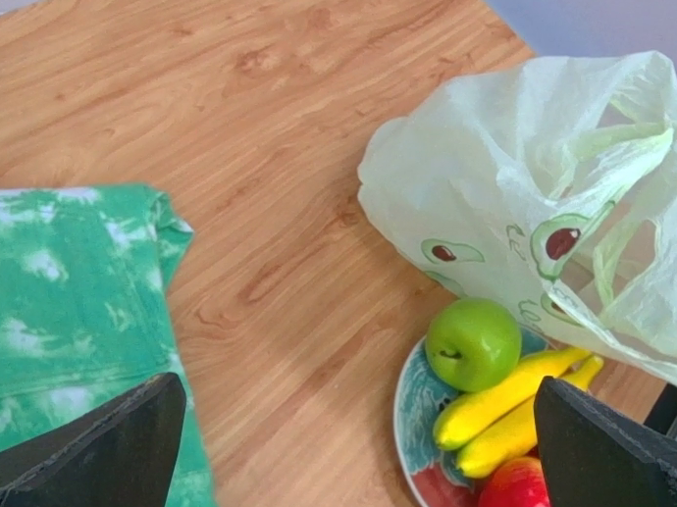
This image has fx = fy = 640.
### Quick one, camera's view: which side of the green apple is closer to the gripper, right or left?
left

### Would the green apple be in the half of this photo touching the neighbouring image if the neighbour went on the left?
no

### Which way, left or right, is the correct direction to pan the camera to centre the plastic bag at (x=472, y=167)?
right

